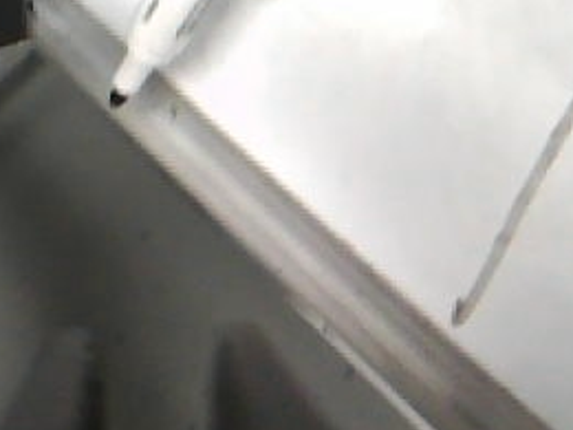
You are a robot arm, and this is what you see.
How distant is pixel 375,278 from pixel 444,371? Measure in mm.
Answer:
25 millimetres
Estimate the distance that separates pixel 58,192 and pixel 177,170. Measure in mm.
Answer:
1048 millimetres
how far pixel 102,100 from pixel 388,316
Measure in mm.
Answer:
101 millimetres
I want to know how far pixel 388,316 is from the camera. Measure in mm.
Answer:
260 millimetres
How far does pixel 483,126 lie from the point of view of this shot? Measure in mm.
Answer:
231 millimetres
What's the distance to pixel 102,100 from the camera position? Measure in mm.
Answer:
299 millimetres
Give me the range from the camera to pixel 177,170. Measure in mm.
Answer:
288 millimetres
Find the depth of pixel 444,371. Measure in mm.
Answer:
254 millimetres
